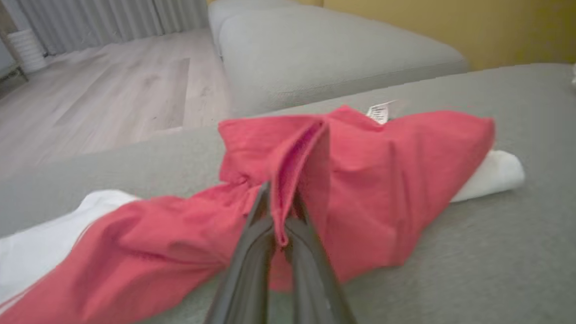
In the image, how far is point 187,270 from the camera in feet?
0.46

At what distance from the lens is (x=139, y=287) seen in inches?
5.00

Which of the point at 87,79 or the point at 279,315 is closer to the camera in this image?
the point at 279,315

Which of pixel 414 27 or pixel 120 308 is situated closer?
pixel 120 308

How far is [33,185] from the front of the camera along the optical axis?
25.9 cm

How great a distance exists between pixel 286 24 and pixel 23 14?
3.58 m

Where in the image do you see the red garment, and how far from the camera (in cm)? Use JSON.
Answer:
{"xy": [381, 178], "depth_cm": 14.5}

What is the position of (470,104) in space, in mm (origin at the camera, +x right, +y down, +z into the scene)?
(226, -71, 303)

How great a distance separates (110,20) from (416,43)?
11.660 feet

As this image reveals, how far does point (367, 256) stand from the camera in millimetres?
130

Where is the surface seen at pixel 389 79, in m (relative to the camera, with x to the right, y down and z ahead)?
(0.221, -0.180, 0.537)

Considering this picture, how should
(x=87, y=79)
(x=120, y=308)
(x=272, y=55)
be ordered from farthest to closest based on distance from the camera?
1. (x=87, y=79)
2. (x=272, y=55)
3. (x=120, y=308)

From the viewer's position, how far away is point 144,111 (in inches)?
49.11

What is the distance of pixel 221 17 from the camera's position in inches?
58.54

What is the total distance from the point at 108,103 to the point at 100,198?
154.0cm

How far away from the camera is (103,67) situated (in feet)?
6.72

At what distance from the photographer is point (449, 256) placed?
154 mm

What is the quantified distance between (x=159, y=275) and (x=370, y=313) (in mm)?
122
